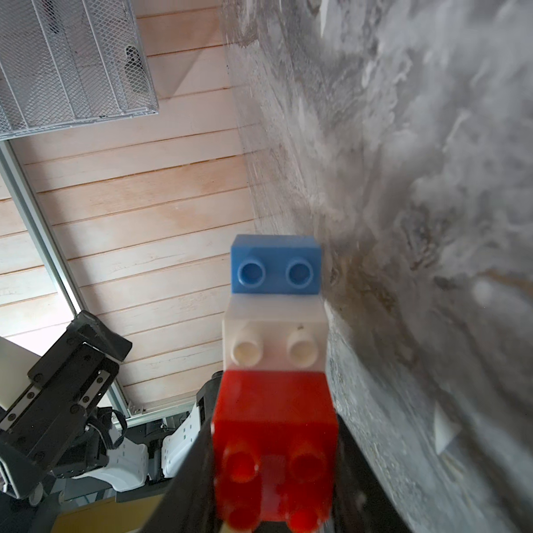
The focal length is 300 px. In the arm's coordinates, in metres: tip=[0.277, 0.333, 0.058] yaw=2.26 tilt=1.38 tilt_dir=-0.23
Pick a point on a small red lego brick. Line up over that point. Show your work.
Small red lego brick: pixel (273, 417)
Where the gripper would land: (413, 394)
Error right in the picture ≈ -0.004 m
Error up in the picture ≈ 0.027 m (as if seen from straight overhead; perspective puts the point's pixel below the landing spot)
Picture right, in the arm's axes = (cos(yaw), sin(yaw)) = (cos(2.26), sin(2.26)) = (-0.636, 0.772)
Picture up, in the arm's axes = (-sin(yaw), cos(yaw)) = (-0.772, -0.636)
Move = error right × picture right + error up × picture up = -0.004 × (-0.636, 0.772) + 0.027 × (-0.772, -0.636) = (-0.018, -0.020) m
New position = tip + move = (0.277, 0.333) + (-0.018, -0.020) = (0.259, 0.313) m
Length of the move = √((-0.018)² + (-0.020)²) = 0.027 m
Lined up before moving (within 0.02 m)? 0.027 ≥ 0.02, so no
